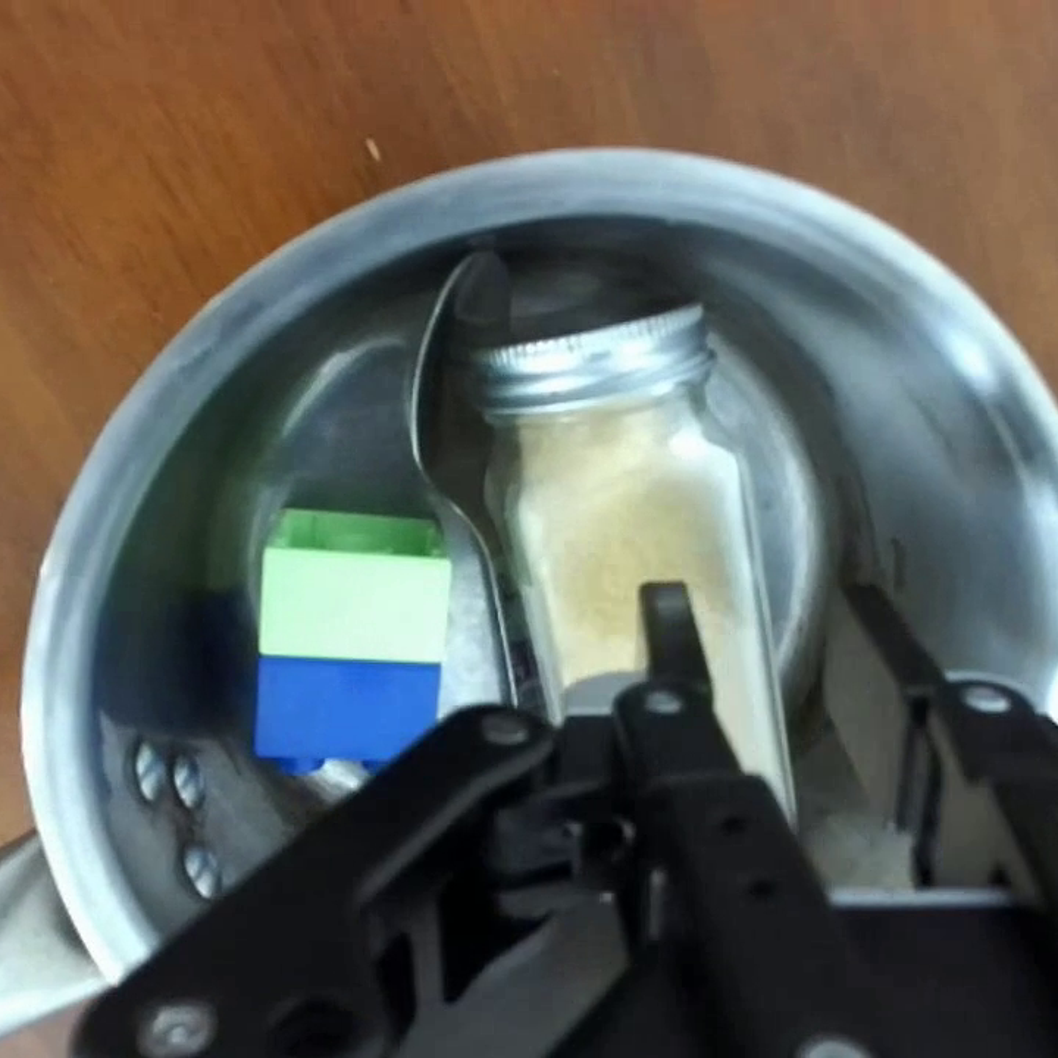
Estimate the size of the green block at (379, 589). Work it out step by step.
True span ≈ 3.1 cm
Endpoints: (262, 581), (448, 594)
Apparent span = √((448 - 262)² + (594 - 581)²) = 186 px
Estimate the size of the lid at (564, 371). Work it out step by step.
True span ≈ 3.7 cm
Endpoints: (475, 391), (705, 342)
Apparent span = √((705 - 475)² + (391 - 342)²) = 235 px
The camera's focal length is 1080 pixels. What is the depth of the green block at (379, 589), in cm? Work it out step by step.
Distance from the camera = focal length · true span / apparent span = 1080 · 3.1 / 186 = 18.0 cm
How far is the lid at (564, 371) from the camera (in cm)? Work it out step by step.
Distance from the camera = focal length · true span / apparent span = 1080 · 3.7 / 235 = 17.0 cm
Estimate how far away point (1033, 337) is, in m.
0.24
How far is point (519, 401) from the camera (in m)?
0.17
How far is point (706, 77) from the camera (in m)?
0.21
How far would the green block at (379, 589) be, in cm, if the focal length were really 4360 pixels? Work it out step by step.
Distance from the camera = focal length · true span / apparent span = 4360 · 3.1 / 186 = 72.7 cm
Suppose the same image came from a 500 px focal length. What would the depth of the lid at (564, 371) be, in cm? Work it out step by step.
Distance from the camera = focal length · true span / apparent span = 500 · 3.7 / 235 = 7.9 cm
